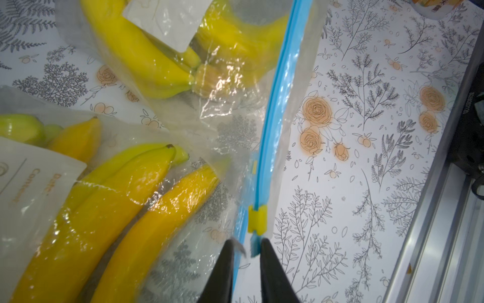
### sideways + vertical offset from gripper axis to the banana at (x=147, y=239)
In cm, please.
left by 7.2 cm, down by 2.3 cm

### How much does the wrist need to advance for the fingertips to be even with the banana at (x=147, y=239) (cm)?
2.2 cm

